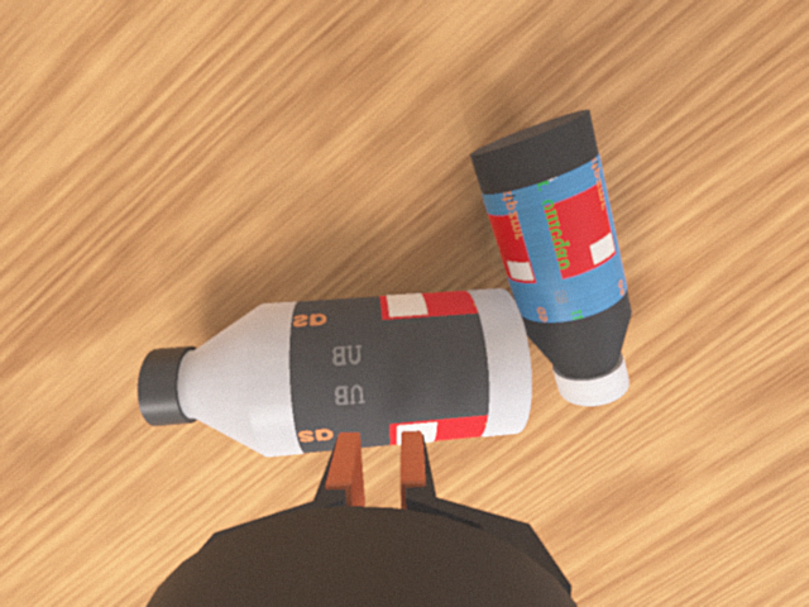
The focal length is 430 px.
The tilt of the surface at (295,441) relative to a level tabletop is 24 deg.
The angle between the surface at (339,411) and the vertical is 88 deg.
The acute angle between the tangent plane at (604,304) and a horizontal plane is 11 deg.
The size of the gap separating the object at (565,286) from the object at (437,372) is 0.004 m.
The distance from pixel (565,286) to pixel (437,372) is 0.057 m.
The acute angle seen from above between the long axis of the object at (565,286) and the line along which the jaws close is 71 deg.
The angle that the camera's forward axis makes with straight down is 20 deg.
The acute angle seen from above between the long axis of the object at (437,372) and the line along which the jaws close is 0 deg.
